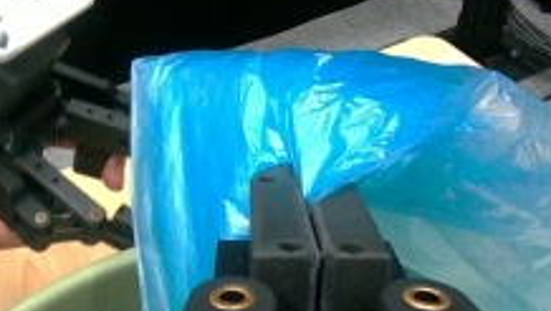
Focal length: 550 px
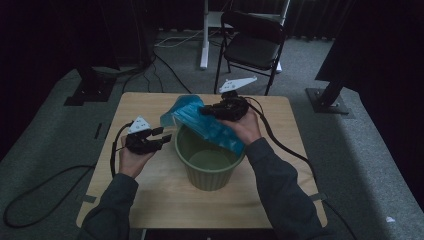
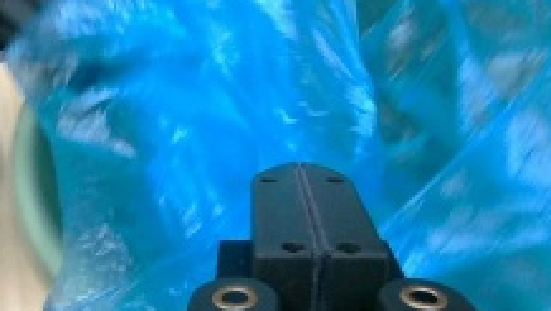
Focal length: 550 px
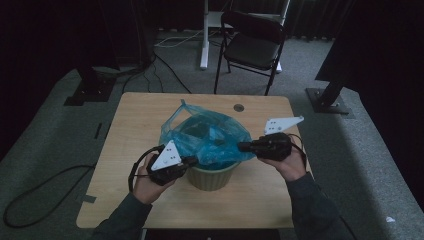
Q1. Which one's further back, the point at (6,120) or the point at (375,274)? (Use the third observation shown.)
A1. The point at (6,120)

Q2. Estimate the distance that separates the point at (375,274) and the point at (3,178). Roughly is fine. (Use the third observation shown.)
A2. 44 cm

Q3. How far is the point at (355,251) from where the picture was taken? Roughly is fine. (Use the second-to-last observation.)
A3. 8 cm

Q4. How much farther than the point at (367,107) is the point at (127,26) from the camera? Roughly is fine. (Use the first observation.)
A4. 117 cm

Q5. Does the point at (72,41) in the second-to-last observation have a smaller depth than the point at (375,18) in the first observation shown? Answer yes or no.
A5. Yes

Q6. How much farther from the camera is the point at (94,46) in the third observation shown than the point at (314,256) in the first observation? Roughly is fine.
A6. 9 cm

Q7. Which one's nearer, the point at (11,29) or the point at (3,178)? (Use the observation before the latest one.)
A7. The point at (11,29)

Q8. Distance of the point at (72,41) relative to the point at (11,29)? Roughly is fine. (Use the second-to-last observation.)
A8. 3 cm

